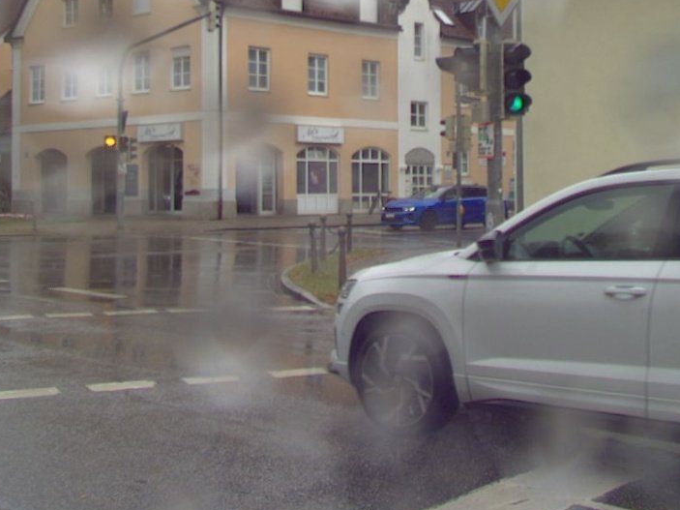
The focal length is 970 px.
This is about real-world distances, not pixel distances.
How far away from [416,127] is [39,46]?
17172 mm

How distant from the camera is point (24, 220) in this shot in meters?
36.5

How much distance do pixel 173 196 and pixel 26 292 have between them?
28.4 ft

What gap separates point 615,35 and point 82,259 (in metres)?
30.1

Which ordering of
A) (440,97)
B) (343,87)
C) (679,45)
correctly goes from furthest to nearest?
(440,97) > (343,87) > (679,45)

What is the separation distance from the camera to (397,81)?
42.2 metres

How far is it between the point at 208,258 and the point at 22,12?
21579 millimetres

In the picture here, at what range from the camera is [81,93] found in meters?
40.2

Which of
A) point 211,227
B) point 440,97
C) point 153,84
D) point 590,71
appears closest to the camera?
point 590,71

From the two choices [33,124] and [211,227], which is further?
[33,124]

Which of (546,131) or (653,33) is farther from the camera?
(546,131)

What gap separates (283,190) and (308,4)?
26.1ft

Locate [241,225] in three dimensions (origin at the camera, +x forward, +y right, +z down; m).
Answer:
(35.27, -3.62, -1.07)

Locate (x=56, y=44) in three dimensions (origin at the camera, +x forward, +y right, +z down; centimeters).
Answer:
(4099, -1231, -889)

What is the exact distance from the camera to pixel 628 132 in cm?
1497

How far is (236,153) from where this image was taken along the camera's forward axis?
3659cm

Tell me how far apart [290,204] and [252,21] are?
23.4 feet

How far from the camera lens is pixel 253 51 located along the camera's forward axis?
3705cm

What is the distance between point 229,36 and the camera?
36098 millimetres

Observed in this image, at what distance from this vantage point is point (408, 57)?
42603 mm

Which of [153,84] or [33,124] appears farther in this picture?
[33,124]

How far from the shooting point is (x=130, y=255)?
38669mm

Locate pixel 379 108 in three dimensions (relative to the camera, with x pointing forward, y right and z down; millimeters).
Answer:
(41566, 1707, -6160)
